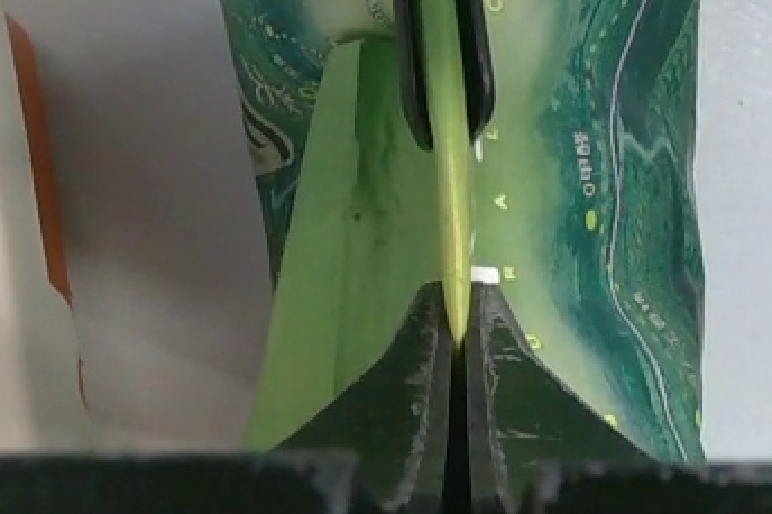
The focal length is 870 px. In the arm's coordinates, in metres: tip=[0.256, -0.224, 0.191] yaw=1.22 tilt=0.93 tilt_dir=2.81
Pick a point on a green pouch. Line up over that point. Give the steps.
Green pouch: pixel (584, 209)
Where the gripper would land: (471, 296)
Gap right in the picture ≈ 0.023 m
Gap up in the picture ≈ 0.016 m
Picture right, in the arm's axes = (cos(yaw), sin(yaw)) = (cos(1.22), sin(1.22)) = (0.344, 0.939)
Picture up, in the arm's axes = (-sin(yaw), cos(yaw)) = (-0.939, 0.344)
Move = gap right × picture right + gap up × picture up = 0.023 × (0.344, 0.939) + 0.016 × (-0.939, 0.344) = (-0.007, 0.027) m
Target = tip + move = (0.256, -0.224) + (-0.007, 0.027) = (0.249, -0.197) m
Distance to move = √((-0.007)² + 0.027²) = 0.028 m
Already lined up (within 0.02 m)? 0.028 ≥ 0.02, so no
